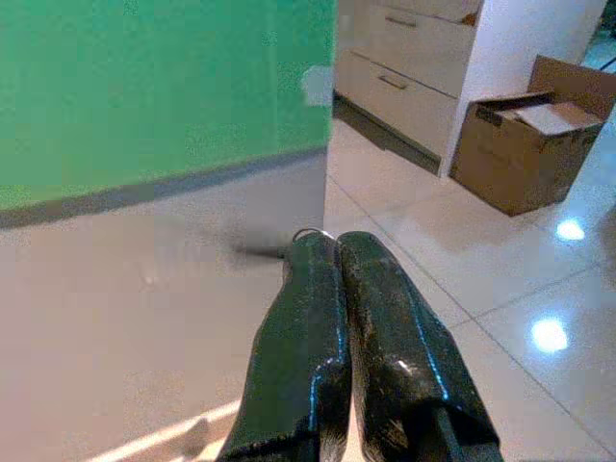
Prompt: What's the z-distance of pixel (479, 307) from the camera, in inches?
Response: 38.8 in

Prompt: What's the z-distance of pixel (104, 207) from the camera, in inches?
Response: 16.6 in

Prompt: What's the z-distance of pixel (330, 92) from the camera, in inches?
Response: 18.2 in

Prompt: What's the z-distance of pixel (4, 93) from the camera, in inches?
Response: 13.0 in

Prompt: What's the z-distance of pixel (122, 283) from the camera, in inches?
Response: 19.1 in

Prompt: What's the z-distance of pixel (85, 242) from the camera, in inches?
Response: 17.1 in

